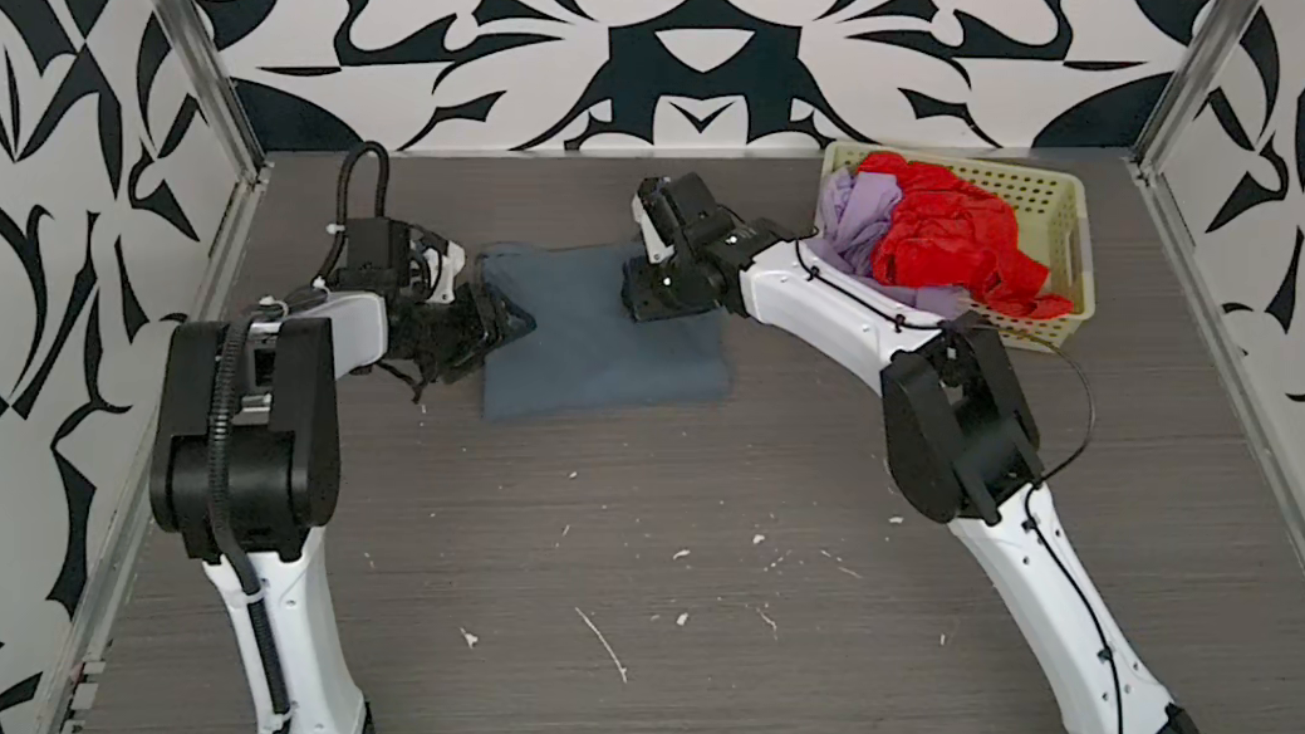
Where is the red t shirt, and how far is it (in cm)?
(943, 233), 100.3 cm
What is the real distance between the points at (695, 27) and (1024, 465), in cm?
65.8
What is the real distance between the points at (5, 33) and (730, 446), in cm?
77.0
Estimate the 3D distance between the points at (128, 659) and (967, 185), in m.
1.001
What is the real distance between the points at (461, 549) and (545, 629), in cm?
11.5
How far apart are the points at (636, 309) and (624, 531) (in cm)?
21.6
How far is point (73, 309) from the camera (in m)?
0.930
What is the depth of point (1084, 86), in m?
1.205
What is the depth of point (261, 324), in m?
0.604
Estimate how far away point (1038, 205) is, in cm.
114.1
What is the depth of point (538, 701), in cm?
82.1
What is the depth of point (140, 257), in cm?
101.3
